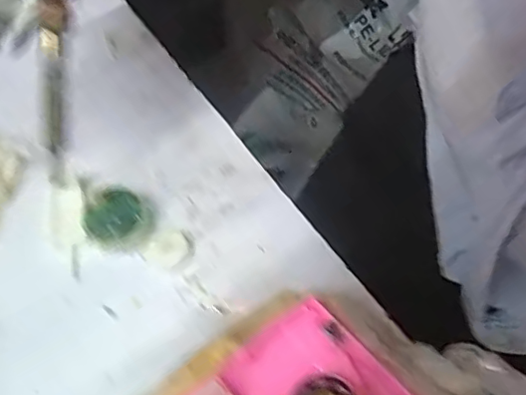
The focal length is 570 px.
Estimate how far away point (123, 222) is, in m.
0.293
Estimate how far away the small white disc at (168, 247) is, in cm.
30.2
